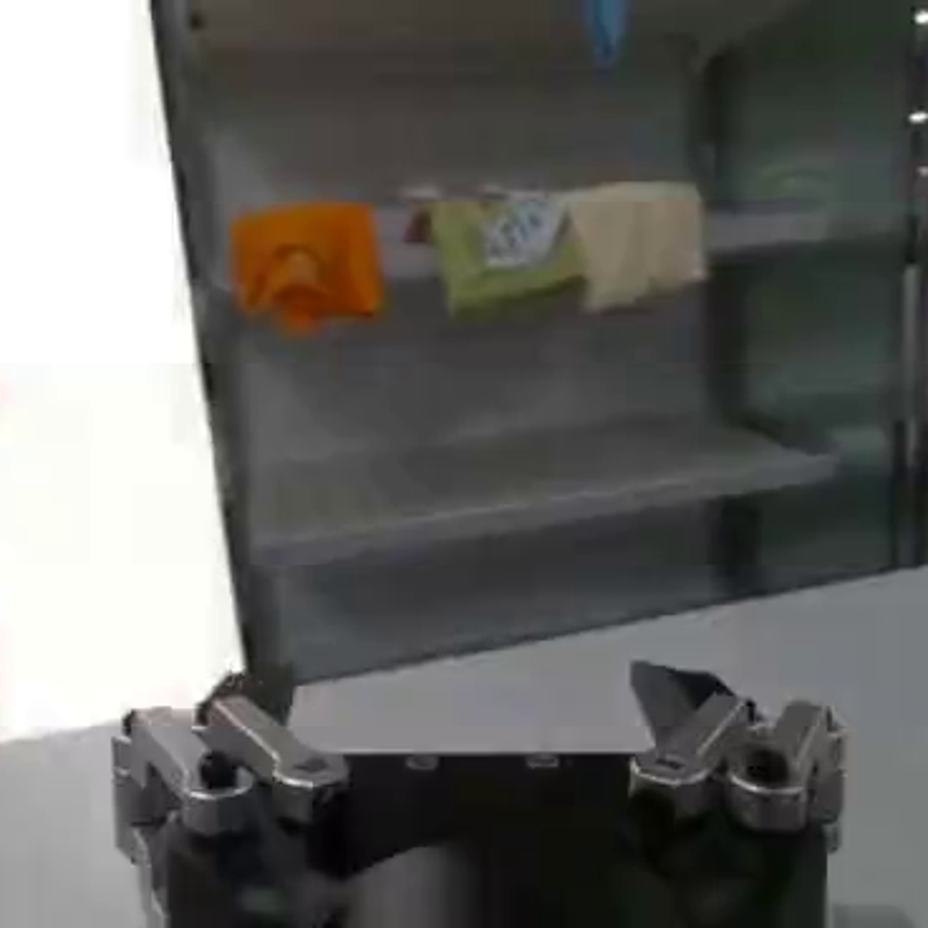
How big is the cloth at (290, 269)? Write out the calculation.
True size ≈ 18.0 cm
Opposite edges: (235, 278), (377, 257)
Apparent size = √((377 - 235)² + (278 - 257)²) = 144 px
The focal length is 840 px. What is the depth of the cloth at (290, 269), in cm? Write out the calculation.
Distance from the camera = focal length × true size / apparent size = 840 × 18.0 / 144 = 105.0 cm
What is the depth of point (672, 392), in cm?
159.7
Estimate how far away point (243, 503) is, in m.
1.32
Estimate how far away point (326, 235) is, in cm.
104.1
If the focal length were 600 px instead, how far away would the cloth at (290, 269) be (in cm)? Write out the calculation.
Distance from the camera = focal length × true size / apparent size = 600 × 18.0 / 144 = 75.0 cm
